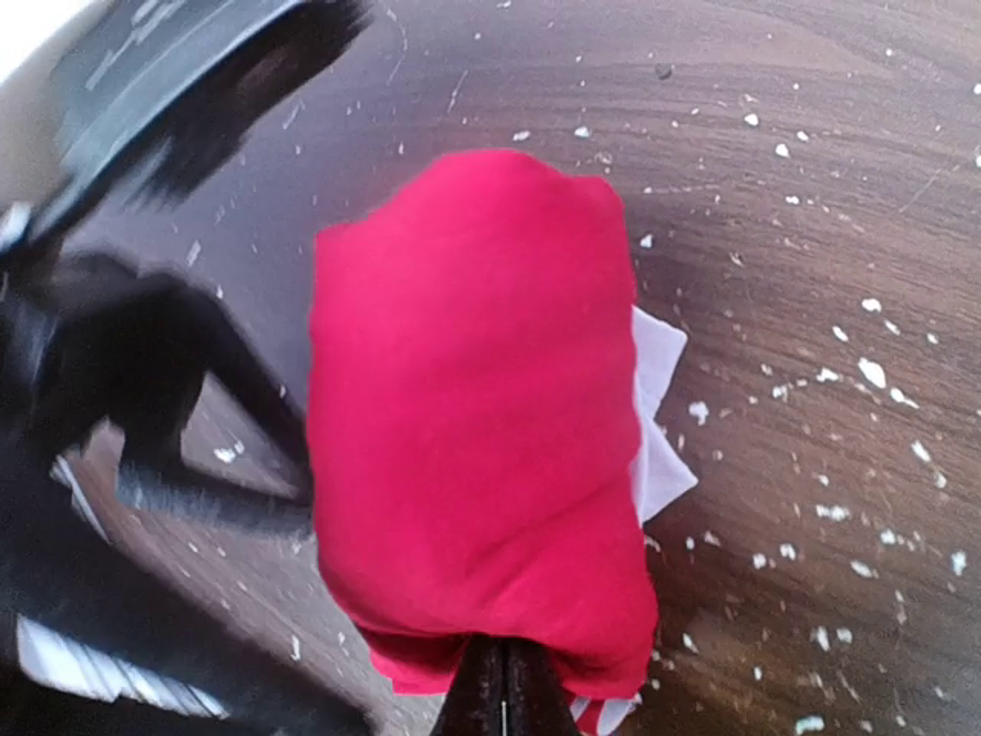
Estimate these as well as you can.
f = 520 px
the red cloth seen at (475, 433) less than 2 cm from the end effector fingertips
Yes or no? No
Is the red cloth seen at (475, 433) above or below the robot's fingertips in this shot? Above
